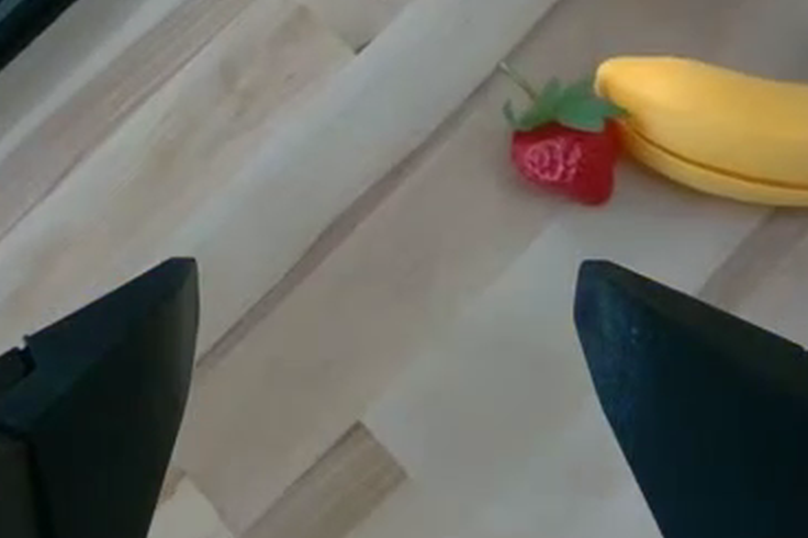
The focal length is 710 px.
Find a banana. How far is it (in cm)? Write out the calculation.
Location: (769, 143)
Opposite edges: (755, 203), (770, 79)
Size in the image = sqrt((770 - 755)^2 + (203 - 79)^2) = 125 px
Actual size: about 3.6 cm
Distance from the camera = focal length * actual size / size in the image = 710 * 3.6 / 125 = 20.4 cm
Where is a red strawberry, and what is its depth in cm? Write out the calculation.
Location: (565, 154)
Opposite edges: (514, 129), (618, 147)
Size in the image = sqrt((618 - 514)^2 + (147 - 129)^2) = 106 px
Actual size: about 3.0 cm
Distance from the camera = focal length * actual size / size in the image = 710 * 3.0 / 106 = 20.1 cm
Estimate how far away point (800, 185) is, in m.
0.198
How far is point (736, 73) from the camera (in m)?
0.209
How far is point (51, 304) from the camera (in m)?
0.248
